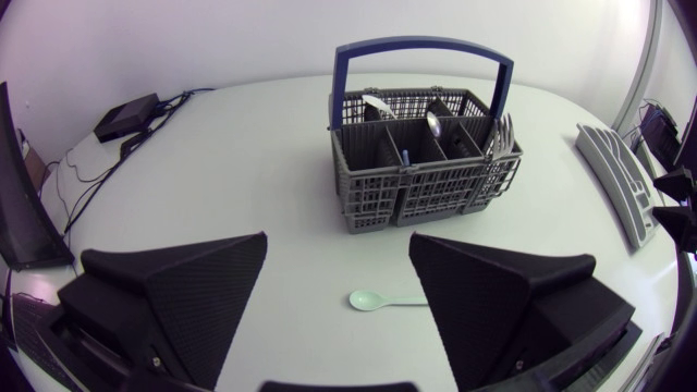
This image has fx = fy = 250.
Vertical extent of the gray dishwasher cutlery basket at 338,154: 133 millimeters
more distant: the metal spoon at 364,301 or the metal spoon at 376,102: the metal spoon at 376,102
